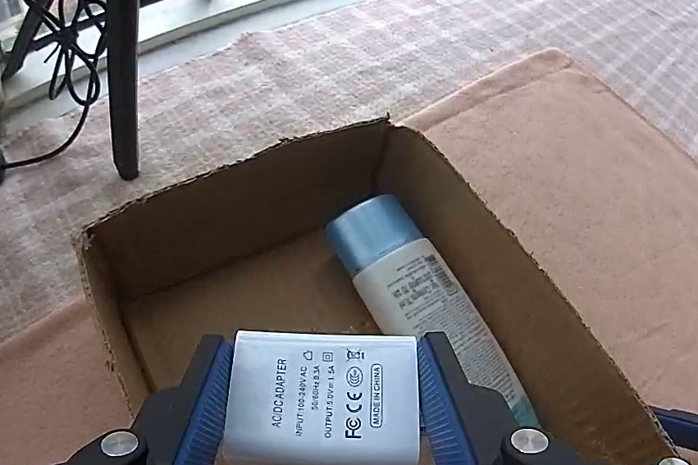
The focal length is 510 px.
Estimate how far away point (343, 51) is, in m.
0.368
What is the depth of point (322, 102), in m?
0.329
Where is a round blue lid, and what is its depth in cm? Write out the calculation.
Location: (373, 228)
Endpoints: (335, 252), (405, 211)
Size in pixels = sqrt((405 - 335)^2 + (252 - 211)^2) = 81 px
Actual size ≈ 3.6 cm
Distance = focal length * actual size / size in pixels = 510 * 3.6 / 81 = 22.7 cm
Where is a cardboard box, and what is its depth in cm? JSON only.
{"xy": [227, 250], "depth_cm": 23.3}
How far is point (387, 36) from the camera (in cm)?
39.1
